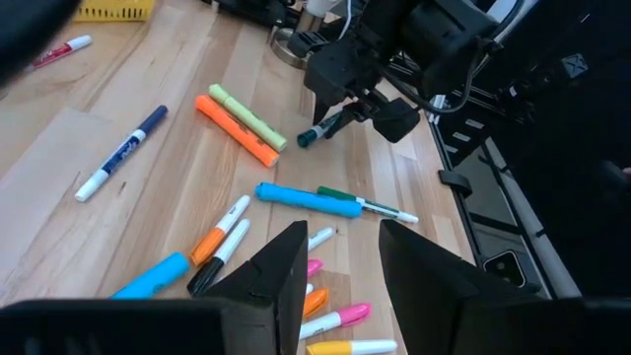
Is the list [the pink marker at (351, 315), the blue-and-white marker at (128, 147)] already sorted by image x from largest to smallest, with x growing rightward? Yes
Taking leftward in the camera view as positive, is the sideways position of the orange highlighter at (207, 105) minus that of the gripper negative or positive? Positive
Would pushing the pale green highlighter at (270, 136) to the left, as seen from the camera, move it toward the blue-and-white marker at (128, 147)? Yes
If the gripper is at the image centre, which way, left or right, must it move in the image to get away from the red marker at (82, 40)? Right
From the camera's view, would pushing the red marker at (82, 40) on its right side make it slide toward the pale green highlighter at (270, 136)? No
